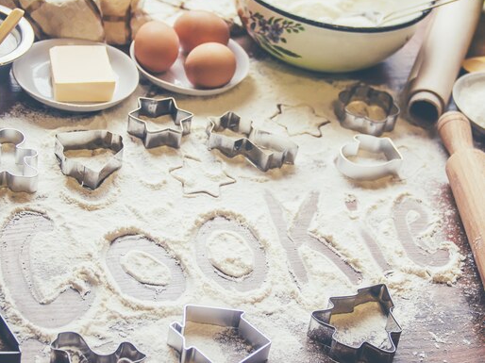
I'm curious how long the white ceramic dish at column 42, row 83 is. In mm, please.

130

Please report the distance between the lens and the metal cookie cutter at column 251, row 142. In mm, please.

1056

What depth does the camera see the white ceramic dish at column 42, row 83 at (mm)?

1104

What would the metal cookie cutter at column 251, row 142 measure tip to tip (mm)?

91

